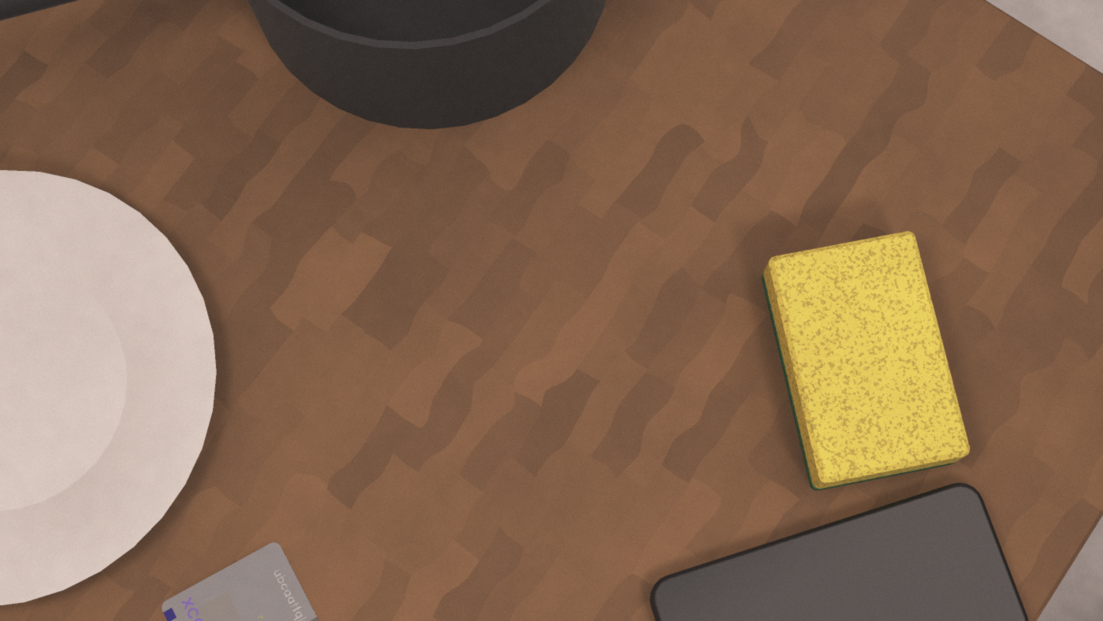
Input: Is the camera more than 1000 mm away from the sponge at pixel (x=863, y=361)? True or false?
Output: false
Input: How far away from the viewer does point (x=868, y=538) sit? No need to be exact.
Output: About 659 mm.
Input: How far are the sponge at pixel (x=863, y=361) and point (x=453, y=615) from each other? No need to be exact.
Output: Estimated: 197 mm.
Input: Camera-to-point (x=786, y=73) range? No need to be exact.
Output: About 717 mm.
